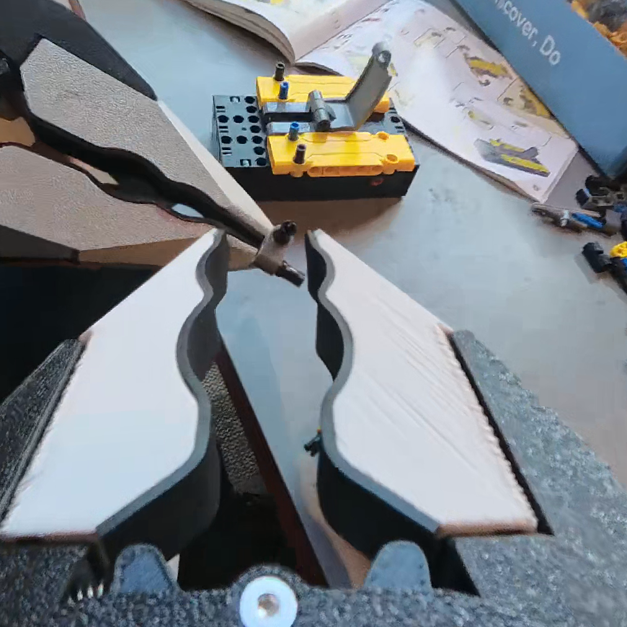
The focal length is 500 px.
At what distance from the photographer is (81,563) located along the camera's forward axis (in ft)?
0.193

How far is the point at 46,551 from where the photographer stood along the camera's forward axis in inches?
2.35

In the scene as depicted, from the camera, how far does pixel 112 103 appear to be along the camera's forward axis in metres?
0.152

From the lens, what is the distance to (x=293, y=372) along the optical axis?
218 mm

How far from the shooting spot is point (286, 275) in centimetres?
15.7

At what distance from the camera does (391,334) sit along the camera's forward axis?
0.098 m

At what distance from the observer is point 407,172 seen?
266mm

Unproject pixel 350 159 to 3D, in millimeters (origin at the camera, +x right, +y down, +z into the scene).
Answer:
(16, -78, 246)

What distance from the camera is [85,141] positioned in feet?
0.488

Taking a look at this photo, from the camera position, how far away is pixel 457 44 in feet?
1.202
